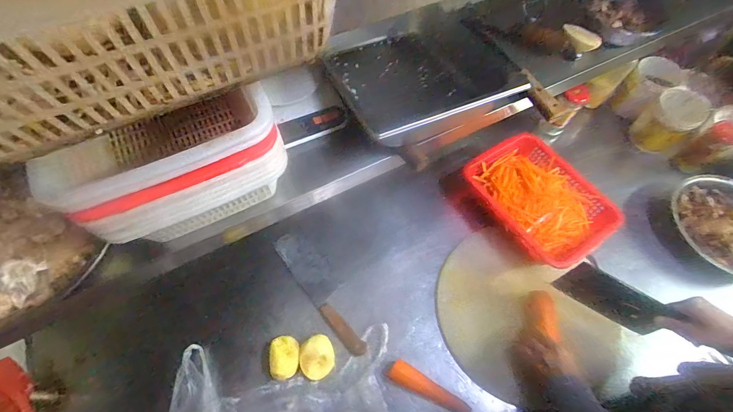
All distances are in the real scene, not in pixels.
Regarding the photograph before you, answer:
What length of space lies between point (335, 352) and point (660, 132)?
0.986 m

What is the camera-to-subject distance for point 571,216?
0.743 meters

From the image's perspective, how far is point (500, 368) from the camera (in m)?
0.659

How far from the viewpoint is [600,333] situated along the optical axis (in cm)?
70.1

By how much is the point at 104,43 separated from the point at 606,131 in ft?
3.956

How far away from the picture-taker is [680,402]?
18.98 inches

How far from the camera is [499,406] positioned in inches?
25.03

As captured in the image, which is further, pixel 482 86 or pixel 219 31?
pixel 482 86

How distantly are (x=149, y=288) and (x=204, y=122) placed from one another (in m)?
0.402

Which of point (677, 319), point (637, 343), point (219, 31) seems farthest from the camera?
point (637, 343)

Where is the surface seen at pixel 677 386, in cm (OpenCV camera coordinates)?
(43.9, 25.6, 48.8)

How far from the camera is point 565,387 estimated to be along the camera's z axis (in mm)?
583

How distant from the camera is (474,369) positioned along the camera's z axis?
67.5cm

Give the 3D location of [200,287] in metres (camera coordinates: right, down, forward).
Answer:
(-0.321, 0.159, 0.708)

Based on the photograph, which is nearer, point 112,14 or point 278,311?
point 112,14

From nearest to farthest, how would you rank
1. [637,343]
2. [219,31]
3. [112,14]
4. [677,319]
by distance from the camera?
[112,14]
[219,31]
[677,319]
[637,343]

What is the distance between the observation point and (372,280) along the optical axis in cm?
75.8

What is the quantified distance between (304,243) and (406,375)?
334mm

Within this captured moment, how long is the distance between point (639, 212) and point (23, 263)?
1180mm

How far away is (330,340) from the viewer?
0.694 metres

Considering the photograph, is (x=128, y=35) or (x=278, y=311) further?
(x=278, y=311)

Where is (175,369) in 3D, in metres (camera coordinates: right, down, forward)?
(-0.340, 0.293, 0.653)

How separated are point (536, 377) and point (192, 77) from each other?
0.682 meters
